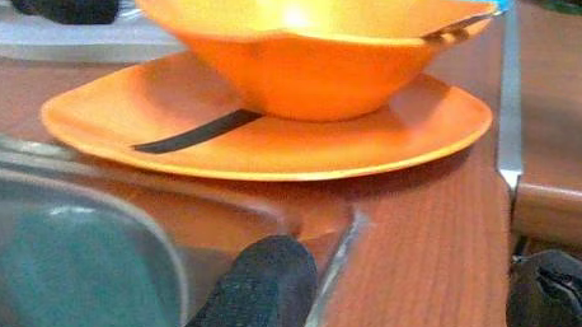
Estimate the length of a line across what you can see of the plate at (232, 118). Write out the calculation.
Physical size ~ 22.1 cm
Edges: (46, 102), (476, 141)
Size in the image = sqrt((476 - 46)**2 + (141 - 102)**2) = 432 px
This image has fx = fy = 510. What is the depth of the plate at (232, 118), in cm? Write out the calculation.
Depth = focal length * physical size / size in the image = 510 * 22.1 / 432 = 26.1 cm
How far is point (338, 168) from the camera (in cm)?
23.4
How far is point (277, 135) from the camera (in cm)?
27.8
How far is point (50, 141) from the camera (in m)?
0.283
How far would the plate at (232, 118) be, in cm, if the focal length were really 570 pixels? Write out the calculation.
Depth = focal length * physical size / size in the image = 570 * 22.1 / 432 = 29.2 cm
